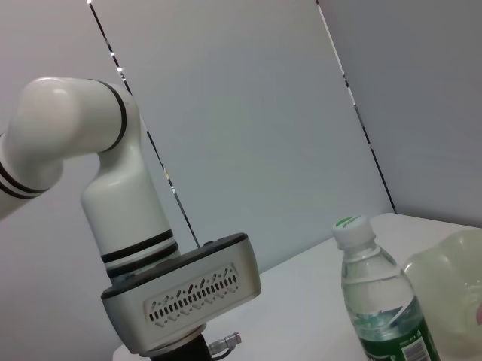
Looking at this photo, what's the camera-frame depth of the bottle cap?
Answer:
Its depth is about 37.7 centimetres.
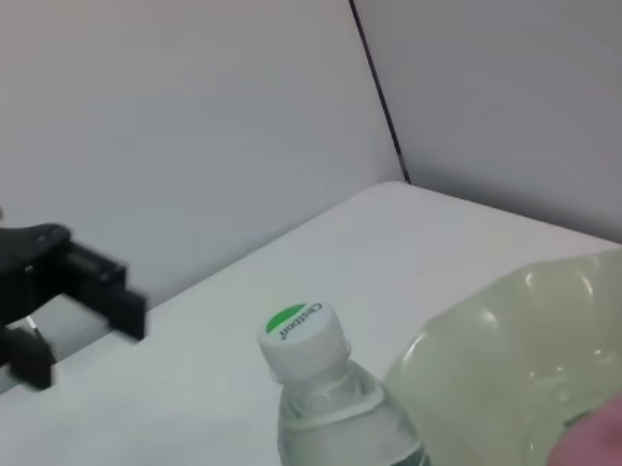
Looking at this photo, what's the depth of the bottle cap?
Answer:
Its depth is about 33.3 centimetres.
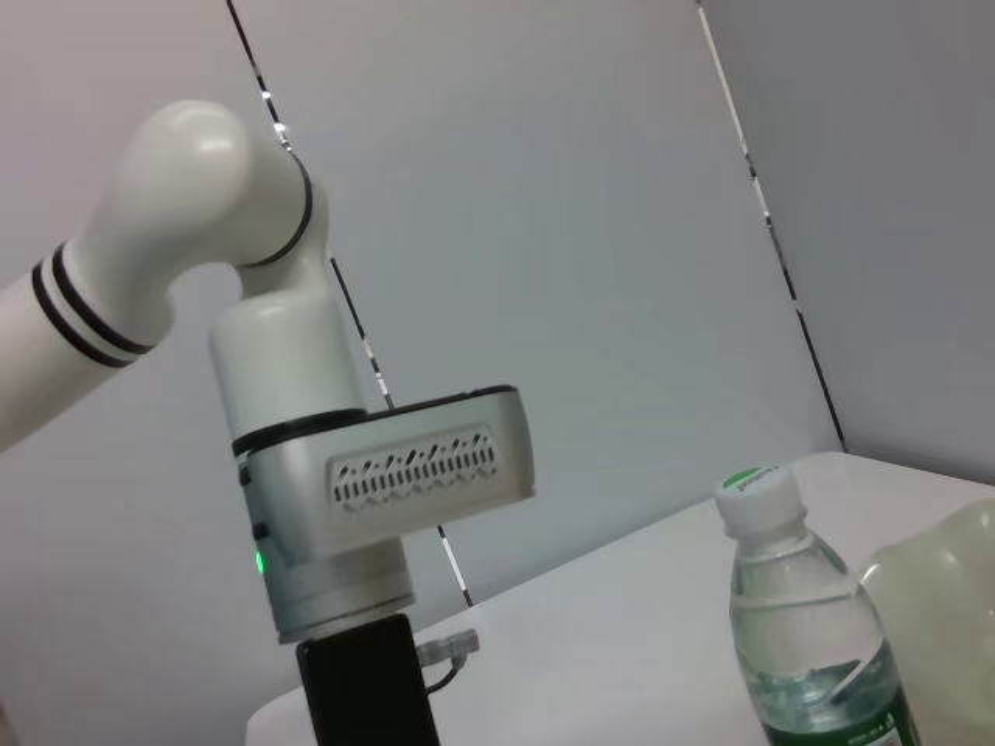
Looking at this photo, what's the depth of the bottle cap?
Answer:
Its depth is about 36.8 centimetres.
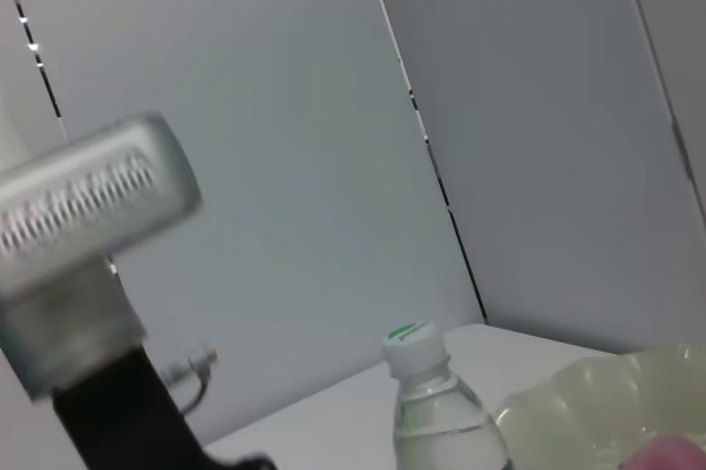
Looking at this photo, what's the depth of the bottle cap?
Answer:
Its depth is about 40.9 centimetres.
